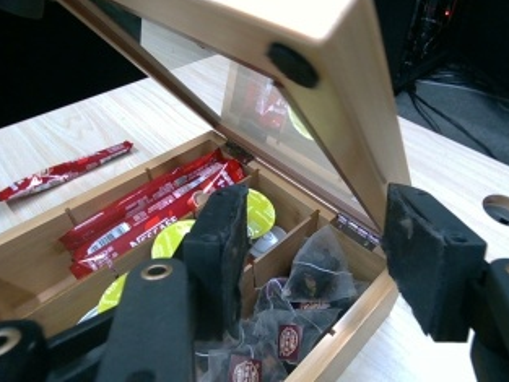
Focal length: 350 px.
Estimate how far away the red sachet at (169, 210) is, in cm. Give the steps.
Actual size: about 15.0 cm
Edge pixels: (72, 269), (241, 167)
Apparent size = sqrt((241 - 72)^2 + (269 - 167)^2) = 197 px
Depth = focal length * actual size / apparent size = 350 * 15.0 / 197 = 26.6 cm
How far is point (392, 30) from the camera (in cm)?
161.9
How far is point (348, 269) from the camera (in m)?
0.28
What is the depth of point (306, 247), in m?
0.26
